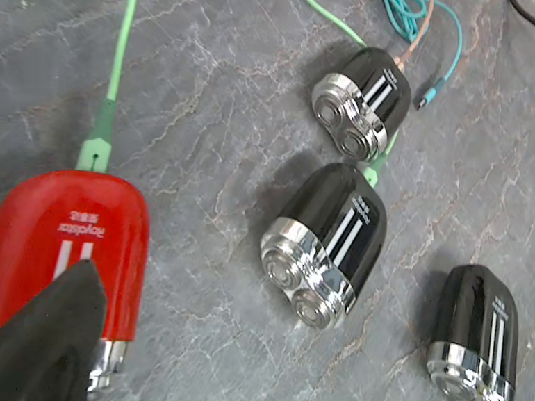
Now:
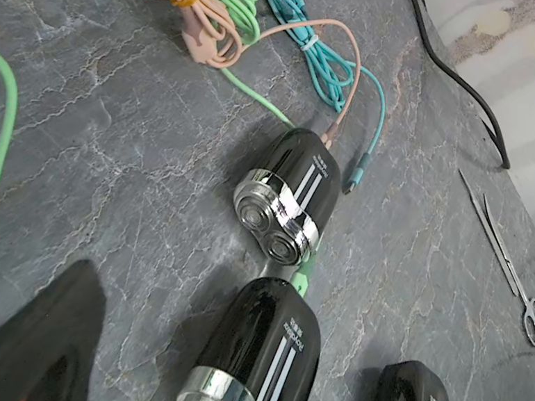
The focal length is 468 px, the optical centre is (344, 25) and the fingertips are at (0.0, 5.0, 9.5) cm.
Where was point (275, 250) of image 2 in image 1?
[347, 145]
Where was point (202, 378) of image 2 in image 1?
[282, 225]
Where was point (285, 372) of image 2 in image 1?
[352, 236]
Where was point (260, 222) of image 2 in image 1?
[334, 119]
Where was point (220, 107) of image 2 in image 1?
[301, 25]
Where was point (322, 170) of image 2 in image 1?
[392, 83]
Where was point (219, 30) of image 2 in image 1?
out of view
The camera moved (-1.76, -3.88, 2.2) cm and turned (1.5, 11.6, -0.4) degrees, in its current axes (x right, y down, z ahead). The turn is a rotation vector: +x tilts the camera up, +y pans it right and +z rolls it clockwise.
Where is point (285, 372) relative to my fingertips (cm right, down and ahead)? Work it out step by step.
Match in image 1: (352, 236)
Lens distortion: small
With the camera's turn undone = (352, 236) rotated by (-1.5, -11.6, 0.4) degrees = (254, 255)
Shift in y = 255 - 372 = -117 px
Pixels from centre = 255 - 25 = 230 px
Depth = (focal length * move down - pixels from centre * move ahead) / shift = (468 * (-3.88) - 230 * 2.2) / (-117) = (-1815.84 - 506) / (-117) = -2321.84 / (-117) = 19.8 cm
Right of the camera ~ -2.6 cm
Down from the camera ~ 13.8 cm
Offset = (right, down, depth) - fingertips = (-2.6, 13.8, 19.8) - (0.0, 5.0, 9.5) = (-2.6, 8.8, 10.3) cm
Between the fingers? no
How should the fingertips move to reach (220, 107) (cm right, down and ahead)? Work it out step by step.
Match in image 1: (301, 25)
Lens distortion: small, but non-square pixels can throw off triangulation
Depth by eye ~ 28.8 cm
Right of the camera ~ -7.7 cm
Down from the camera ~ 4.7 cm
Offset = (right, down, depth) - fingertips = (-7.7, 4.7, 28.8) - (0.0, 5.0, 9.5) = (-7.7, -0.3, 19.3) cm
Between the fingers? no
